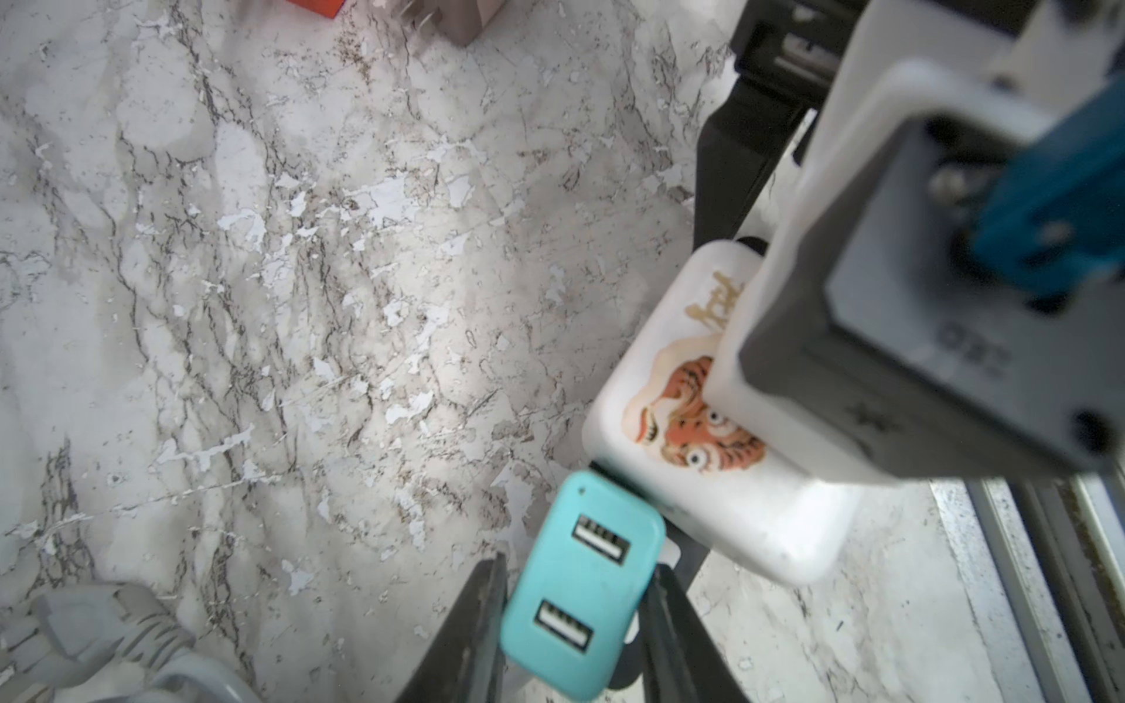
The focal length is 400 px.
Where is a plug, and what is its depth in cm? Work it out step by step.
Location: (591, 562)
Edges: (527, 561), (635, 608)
Apparent size = √((635 − 527)² + (608 − 561)²) = 118 px
True size ≈ 2.4 cm
Distance = focal length × true size ÷ apparent size = 400 × 2.4 ÷ 118 = 8.1 cm
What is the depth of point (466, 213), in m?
0.197
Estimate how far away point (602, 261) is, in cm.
19.0
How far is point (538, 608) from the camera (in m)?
0.080
